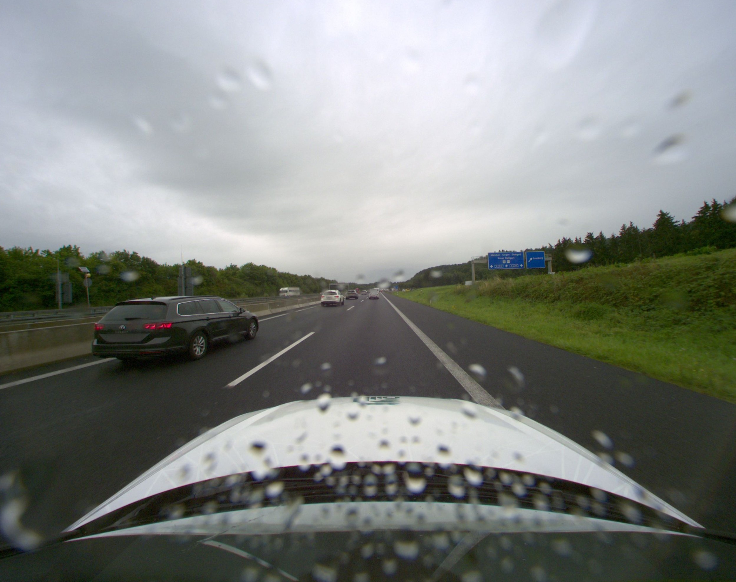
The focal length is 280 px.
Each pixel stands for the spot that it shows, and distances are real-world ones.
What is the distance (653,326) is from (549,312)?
17.8ft

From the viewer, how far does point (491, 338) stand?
28.6ft

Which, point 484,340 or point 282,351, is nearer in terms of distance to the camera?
point 282,351

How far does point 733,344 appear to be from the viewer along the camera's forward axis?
6.12 meters

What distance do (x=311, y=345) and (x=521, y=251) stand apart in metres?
72.0

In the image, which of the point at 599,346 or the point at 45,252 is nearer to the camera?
the point at 599,346

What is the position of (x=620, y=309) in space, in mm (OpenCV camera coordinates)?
(9427, 668, 10443)

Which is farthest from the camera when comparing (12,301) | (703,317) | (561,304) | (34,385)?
(12,301)

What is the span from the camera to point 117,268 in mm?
61165

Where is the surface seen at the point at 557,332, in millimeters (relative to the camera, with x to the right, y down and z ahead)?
(6130, 1335, 9114)

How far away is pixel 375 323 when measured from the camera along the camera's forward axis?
13263mm

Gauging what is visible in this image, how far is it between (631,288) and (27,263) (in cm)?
7773

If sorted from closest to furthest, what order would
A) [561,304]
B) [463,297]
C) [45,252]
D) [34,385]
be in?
[34,385] < [561,304] < [463,297] < [45,252]

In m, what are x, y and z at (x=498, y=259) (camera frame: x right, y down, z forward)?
(31.29, -7.56, 67.59)

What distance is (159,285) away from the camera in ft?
231

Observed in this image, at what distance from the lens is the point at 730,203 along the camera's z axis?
64.8 meters

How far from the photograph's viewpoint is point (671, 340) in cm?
734

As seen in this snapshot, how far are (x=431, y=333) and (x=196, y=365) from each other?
6926mm

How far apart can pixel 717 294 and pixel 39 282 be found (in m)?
75.1

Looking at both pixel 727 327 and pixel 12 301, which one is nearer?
pixel 727 327

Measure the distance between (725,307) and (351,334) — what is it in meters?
10.5

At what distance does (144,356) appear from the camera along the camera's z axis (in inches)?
206

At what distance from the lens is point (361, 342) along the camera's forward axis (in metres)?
8.48
